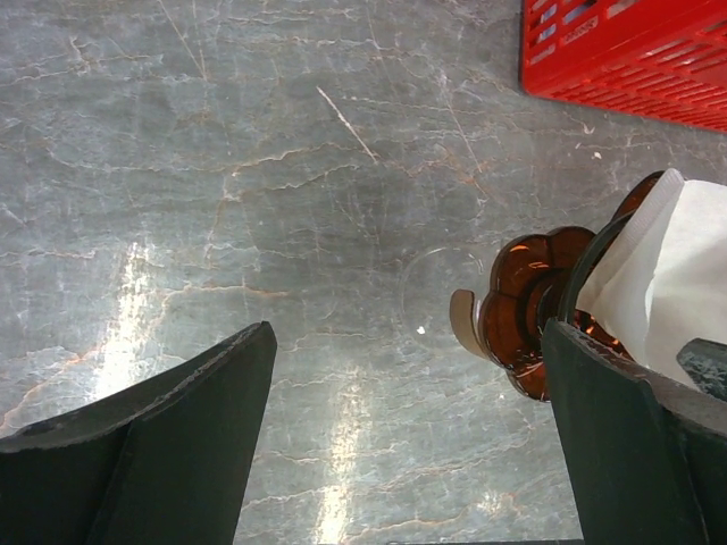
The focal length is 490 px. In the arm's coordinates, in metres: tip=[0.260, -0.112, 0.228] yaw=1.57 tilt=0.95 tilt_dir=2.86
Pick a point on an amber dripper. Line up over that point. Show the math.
Amber dripper: pixel (498, 324)
Going straight down, the gripper lands at: (300, 304)
Error right in the picture ≈ 0.079 m
Error up in the picture ≈ -0.006 m
Picture right, in the arm's axes = (cos(yaw), sin(yaw)) = (cos(1.57), sin(1.57)) = (0.001, 1.000)
Picture up, in the arm's axes = (-sin(yaw), cos(yaw)) = (-1.000, 0.001)
Move = error right × picture right + error up × picture up = 0.079 × (0.001, 1.000) + (-0.006) × (-1.000, 0.001) = (0.006, 0.079) m
New position = tip + move = (0.260, -0.112) + (0.006, 0.079) = (0.266, -0.033) m
Distance to move = √(0.006² + 0.079²) = 0.079 m
Already lined up (within 0.02 m)? 0.079 ≥ 0.02, so no
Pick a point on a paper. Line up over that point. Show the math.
Paper: pixel (716, 250)
Going straight down, the gripper lands at: (300, 304)
Error right in the picture ≈ 0.107 m
Error up in the picture ≈ 0.027 m
Picture right, in the arm's axes = (cos(yaw), sin(yaw)) = (cos(1.57), sin(1.57)) = (0.001, 1.000)
Picture up, in the arm's axes = (-sin(yaw), cos(yaw)) = (-1.000, 0.001)
Move = error right × picture right + error up × picture up = 0.107 × (0.001, 1.000) + 0.027 × (-1.000, 0.001) = (-0.027, 0.107) m
New position = tip + move = (0.260, -0.112) + (-0.027, 0.107) = (0.233, -0.005) m
Distance to move = √((-0.027)² + 0.107²) = 0.110 m
Already lined up (within 0.02 m)? 0.110 ≥ 0.02, so no
